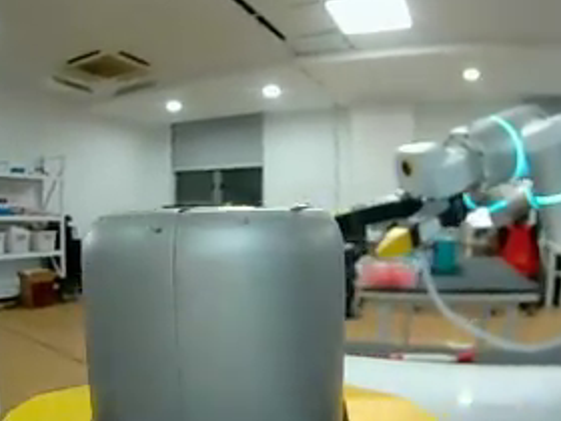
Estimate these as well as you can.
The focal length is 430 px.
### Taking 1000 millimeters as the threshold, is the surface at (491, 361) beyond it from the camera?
No

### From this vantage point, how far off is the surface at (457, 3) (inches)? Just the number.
110.0

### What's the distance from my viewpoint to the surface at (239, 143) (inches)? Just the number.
219.5

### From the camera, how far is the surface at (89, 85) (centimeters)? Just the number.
440.7

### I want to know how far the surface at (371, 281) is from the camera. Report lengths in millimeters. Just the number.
1601

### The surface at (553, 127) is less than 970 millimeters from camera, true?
Yes

